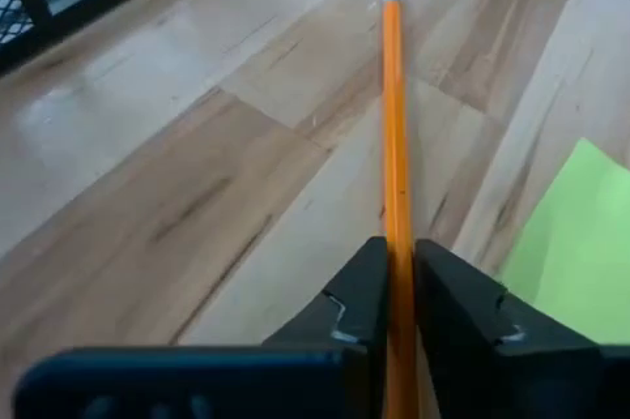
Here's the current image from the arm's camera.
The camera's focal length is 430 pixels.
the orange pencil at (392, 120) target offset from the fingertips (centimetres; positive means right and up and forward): -0.4, +3.4, +1.3
